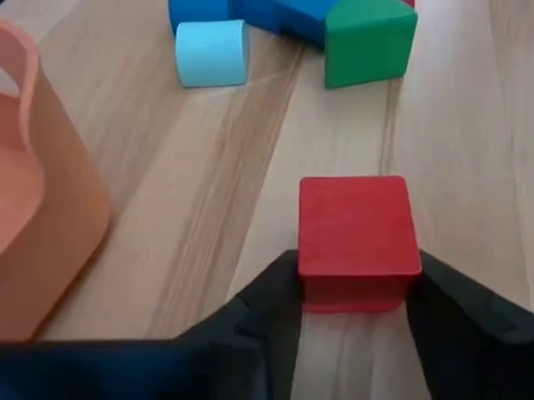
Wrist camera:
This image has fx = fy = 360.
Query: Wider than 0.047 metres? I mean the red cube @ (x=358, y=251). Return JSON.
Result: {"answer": false}
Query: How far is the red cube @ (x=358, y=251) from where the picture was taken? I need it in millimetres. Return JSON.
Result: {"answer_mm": 89}
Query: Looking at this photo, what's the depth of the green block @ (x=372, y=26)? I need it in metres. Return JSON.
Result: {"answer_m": 0.144}
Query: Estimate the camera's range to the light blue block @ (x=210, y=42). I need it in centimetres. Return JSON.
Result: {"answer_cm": 15.6}
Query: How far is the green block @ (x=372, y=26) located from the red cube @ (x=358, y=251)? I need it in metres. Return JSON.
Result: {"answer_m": 0.099}
